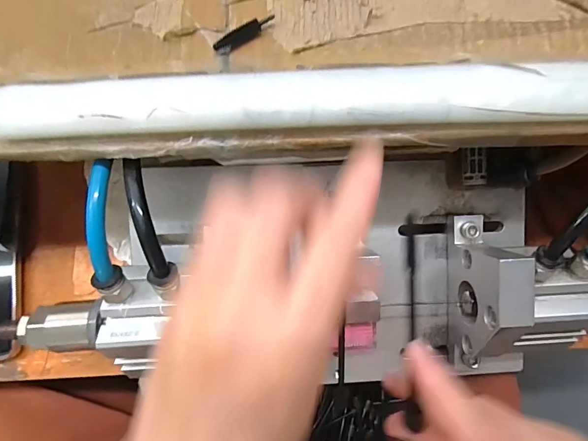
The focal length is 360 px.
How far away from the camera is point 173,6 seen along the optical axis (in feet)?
0.630

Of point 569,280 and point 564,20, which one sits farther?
point 569,280

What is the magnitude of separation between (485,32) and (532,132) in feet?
0.184

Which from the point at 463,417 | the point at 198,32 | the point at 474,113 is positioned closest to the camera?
the point at 463,417

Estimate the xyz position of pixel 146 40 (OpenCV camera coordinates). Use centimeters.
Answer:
(-7.4, -9.1, 18.9)

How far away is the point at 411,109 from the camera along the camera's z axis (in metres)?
0.159

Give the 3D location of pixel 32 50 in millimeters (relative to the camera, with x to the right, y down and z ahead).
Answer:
(-130, -85, 191)

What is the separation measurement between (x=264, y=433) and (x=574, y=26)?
228mm

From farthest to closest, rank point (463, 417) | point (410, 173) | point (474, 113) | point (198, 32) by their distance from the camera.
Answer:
point (410, 173), point (198, 32), point (474, 113), point (463, 417)

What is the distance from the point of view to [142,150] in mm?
175

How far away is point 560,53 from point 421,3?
7.3 centimetres

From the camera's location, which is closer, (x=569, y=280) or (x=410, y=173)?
(x=569, y=280)

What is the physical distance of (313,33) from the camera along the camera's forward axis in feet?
0.605

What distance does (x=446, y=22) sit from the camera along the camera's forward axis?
0.591 ft

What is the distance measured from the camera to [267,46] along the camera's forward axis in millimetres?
184

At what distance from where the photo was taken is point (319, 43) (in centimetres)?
18.2

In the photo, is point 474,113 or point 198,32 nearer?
point 474,113

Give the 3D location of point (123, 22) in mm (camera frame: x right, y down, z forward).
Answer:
(-86, -101, 191)

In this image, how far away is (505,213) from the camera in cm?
25.1

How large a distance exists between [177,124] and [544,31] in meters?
0.184

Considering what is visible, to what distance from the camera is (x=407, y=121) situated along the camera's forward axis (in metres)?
0.161

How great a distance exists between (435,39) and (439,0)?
2.4 cm

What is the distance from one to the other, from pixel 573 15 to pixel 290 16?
143mm
